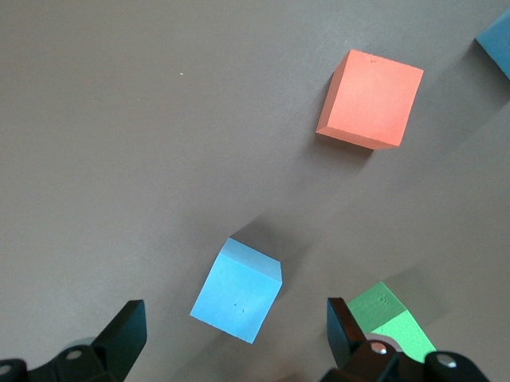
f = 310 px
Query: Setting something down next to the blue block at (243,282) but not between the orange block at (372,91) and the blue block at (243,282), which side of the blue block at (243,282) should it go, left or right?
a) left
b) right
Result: a
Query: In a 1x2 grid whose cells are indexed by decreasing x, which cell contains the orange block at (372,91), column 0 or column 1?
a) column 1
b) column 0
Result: b
